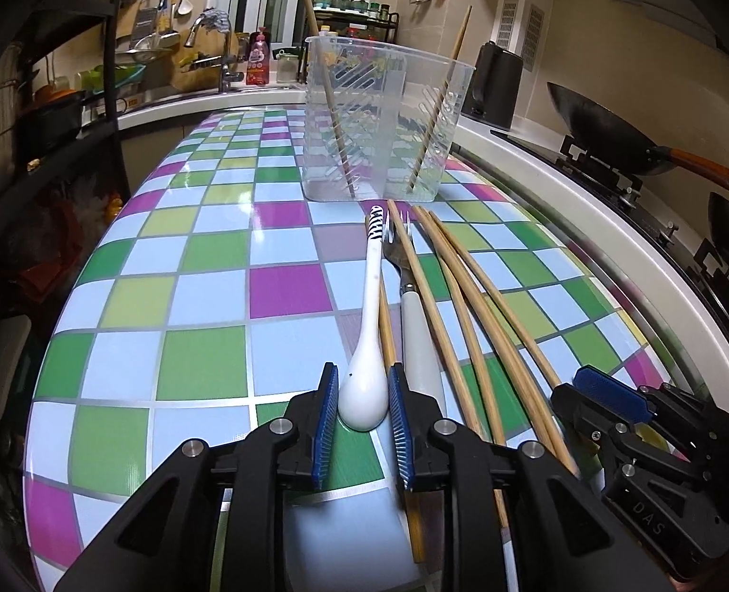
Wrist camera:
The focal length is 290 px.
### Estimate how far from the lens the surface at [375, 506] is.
9 centimetres, roughly.

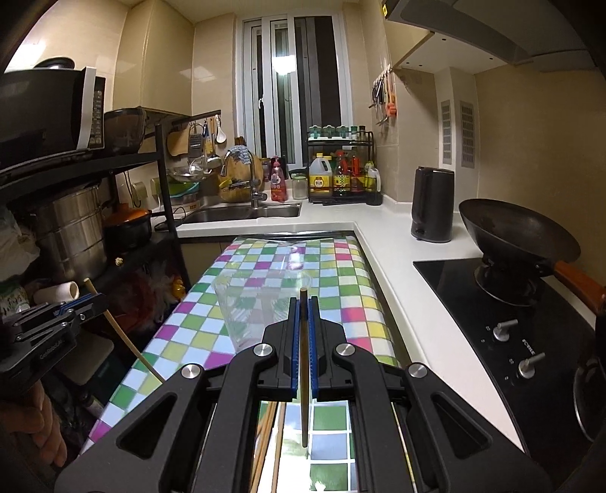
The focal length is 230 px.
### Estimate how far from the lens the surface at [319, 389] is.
7 centimetres, roughly.

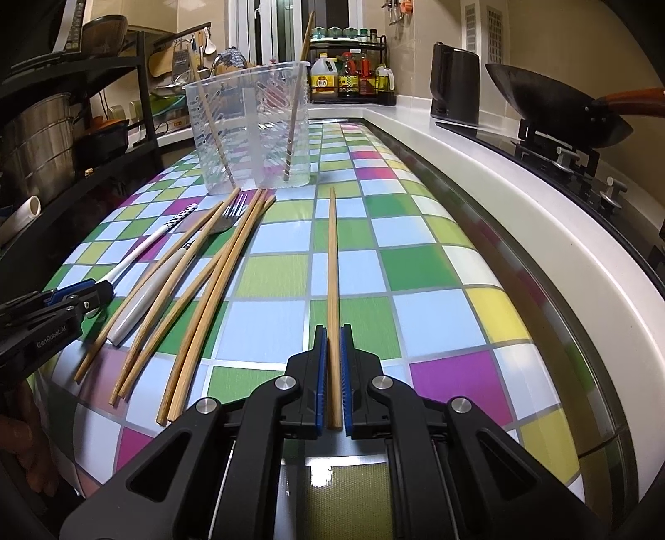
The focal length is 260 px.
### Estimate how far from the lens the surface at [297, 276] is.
17 centimetres, roughly.

